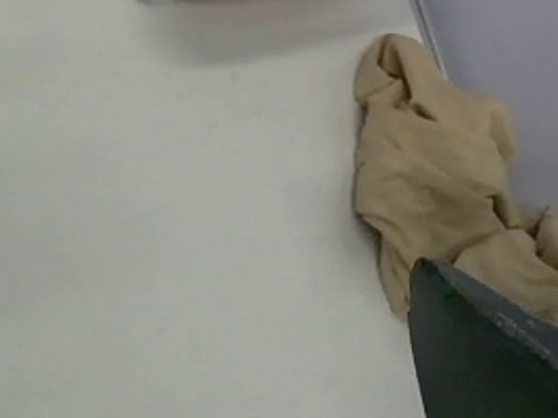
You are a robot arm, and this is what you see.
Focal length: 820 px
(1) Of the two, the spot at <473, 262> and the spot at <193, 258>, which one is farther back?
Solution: the spot at <473, 262>
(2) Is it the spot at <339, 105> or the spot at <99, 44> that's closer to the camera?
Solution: the spot at <99, 44>
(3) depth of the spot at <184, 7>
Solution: 56.4 centimeters
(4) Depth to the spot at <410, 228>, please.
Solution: 62.5 centimeters
